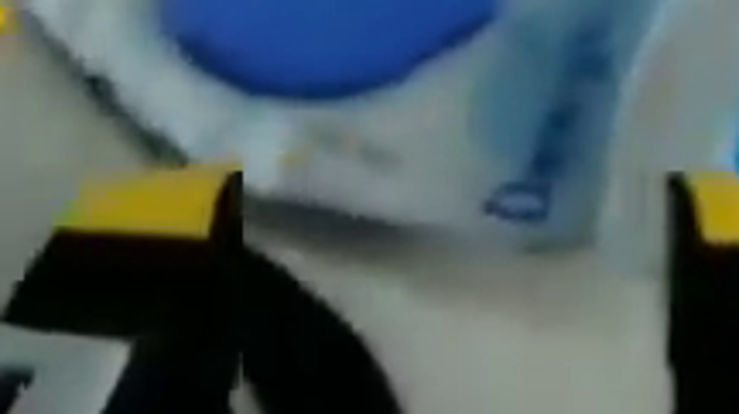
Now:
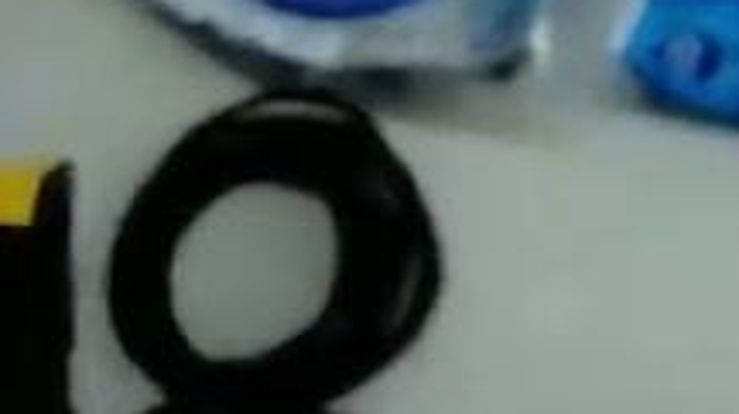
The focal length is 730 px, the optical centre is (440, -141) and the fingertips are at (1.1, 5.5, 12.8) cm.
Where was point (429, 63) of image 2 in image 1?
[430, 219]
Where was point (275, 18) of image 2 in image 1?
[196, 87]
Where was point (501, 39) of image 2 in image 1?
[542, 189]
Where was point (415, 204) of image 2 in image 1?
out of view
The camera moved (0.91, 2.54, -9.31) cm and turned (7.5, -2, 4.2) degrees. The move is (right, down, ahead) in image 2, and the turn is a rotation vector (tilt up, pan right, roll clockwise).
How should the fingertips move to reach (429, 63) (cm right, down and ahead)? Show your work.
In image 1: (430, 219)
Lens distortion: noticeable, but triangulation still works here
Corrected for the turn = (430, 219) rotated by (-7.5, 2, -4.2) degrees = (488, 346)
Disparity in y = 346 − 63 = 283 px
Pixels from centre = 346 − (-141) = 487 px
Depth = (focal length × move down − pixels from centre × move ahead) / disparity = (730 × 2.54 − 487 × (-9.31)) / 283 = (1854.2 − (-4533.97)) / 283 = 6388.17 / 283 = 22.6 cm
Right of the camera ≈ -0.3 cm
Down from the camera ≈ 6.5 cm
Offset = (right, down, depth) − fingertips = (-0.3, 6.5, 22.6) − (1.1, 5.5, 12.8) = (-1.4, 1.0, 9.8) cm
If I closed now, would that point be between the fingertips? no
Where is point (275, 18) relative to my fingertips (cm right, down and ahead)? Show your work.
In image 1: (196, 87)
Lens distortion: noticeable, but triangulation still works here
Corrected for the turn = (196, 87) rotated by (-7.5, 2, -4.2) degrees = (233, 211)
Disparity in y = 211 − 18 = 193 px
Pixels from centre = 211 − (-141) = 352 px
Depth = (focal length × move down − pixels from centre × move ahead) / disparity = (730 × 2.54 − 352 × (-9.31)) / 193 = (1854.2 − (-3277.12)) / 193 = 5131.32 / 193 = 26.6 cm
Right of the camera ≈ -6.2 cm
Down from the camera ≈ 6.0 cm
Offset = (right, down, depth) − fingertips = (-6.2, 6.0, 26.6) − (1.1, 5.5, 12.8) = (-7.3, 0.5, 13.8) cm
If I closed now, would that point be between the fingertips? no
